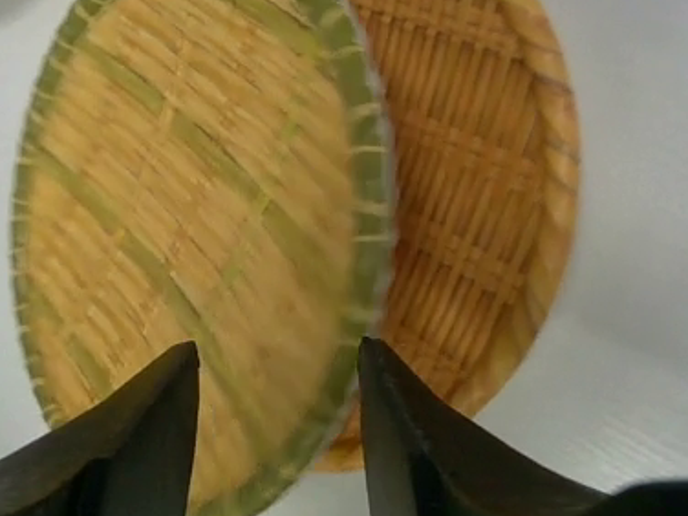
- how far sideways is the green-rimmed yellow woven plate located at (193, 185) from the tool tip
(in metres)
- left by 0.028 metres
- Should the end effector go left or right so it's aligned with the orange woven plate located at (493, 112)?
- right
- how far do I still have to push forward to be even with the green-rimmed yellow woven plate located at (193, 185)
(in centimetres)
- approx. 7.6 centimetres
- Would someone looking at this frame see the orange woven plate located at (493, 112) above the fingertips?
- yes
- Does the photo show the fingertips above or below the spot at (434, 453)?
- above
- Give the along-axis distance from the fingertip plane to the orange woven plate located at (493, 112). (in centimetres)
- approx. 6.2 centimetres
